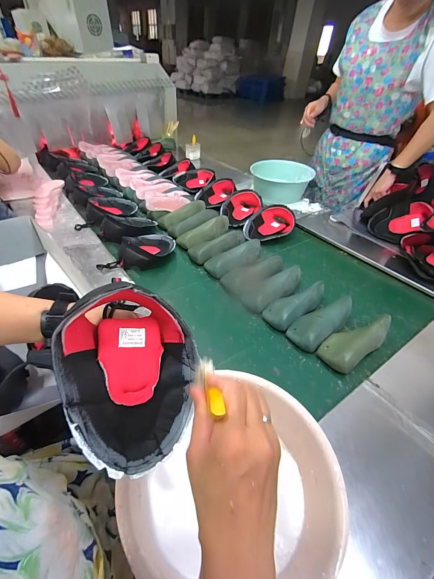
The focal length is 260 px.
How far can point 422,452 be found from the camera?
513mm

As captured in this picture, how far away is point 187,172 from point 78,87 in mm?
873

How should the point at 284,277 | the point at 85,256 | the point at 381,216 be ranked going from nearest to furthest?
the point at 284,277, the point at 85,256, the point at 381,216

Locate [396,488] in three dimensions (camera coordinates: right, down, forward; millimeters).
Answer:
(316, 355, 462)

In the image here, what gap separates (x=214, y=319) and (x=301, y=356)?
266 mm

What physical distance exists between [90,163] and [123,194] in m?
0.561

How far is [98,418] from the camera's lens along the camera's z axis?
0.283 meters

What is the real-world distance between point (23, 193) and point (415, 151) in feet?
6.032

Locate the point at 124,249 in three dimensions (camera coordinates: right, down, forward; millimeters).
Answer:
(-321, -132, 896)

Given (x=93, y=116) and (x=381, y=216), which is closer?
(x=381, y=216)

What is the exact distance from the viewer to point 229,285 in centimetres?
90.1

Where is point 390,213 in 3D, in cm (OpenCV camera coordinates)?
(75.5, -32.6, 124.3)

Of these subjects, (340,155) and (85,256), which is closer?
(85,256)

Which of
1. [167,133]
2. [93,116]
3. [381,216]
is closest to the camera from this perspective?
[381,216]

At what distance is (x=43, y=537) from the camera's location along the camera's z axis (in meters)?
0.209

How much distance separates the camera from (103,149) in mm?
1865

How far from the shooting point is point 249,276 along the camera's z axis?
2.968 ft

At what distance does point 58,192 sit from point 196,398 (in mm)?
1370

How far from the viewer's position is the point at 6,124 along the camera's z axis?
152.6 centimetres

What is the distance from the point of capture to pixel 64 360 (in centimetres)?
26.7

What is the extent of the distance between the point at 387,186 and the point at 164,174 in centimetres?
115.7

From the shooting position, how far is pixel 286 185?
1.337 metres
